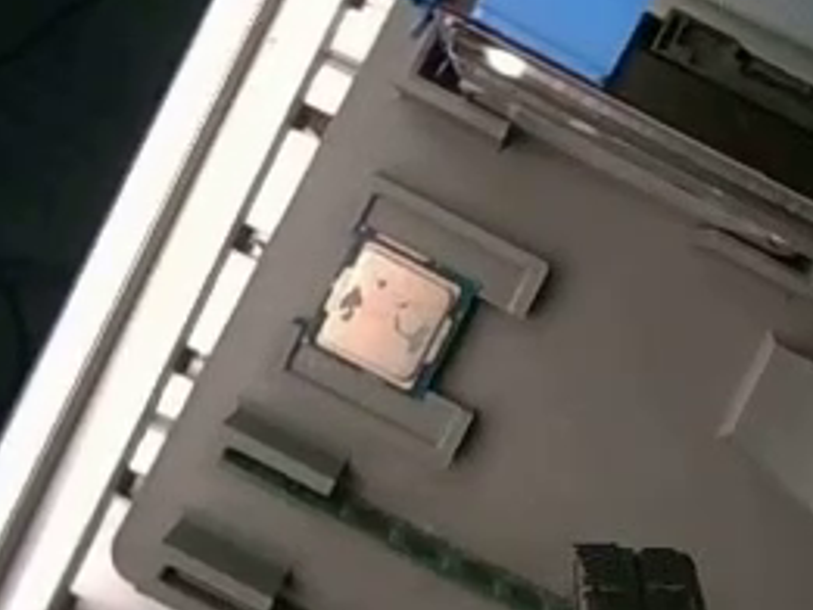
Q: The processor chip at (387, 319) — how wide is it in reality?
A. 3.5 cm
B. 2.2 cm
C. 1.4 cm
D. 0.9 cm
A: A. 3.5 cm
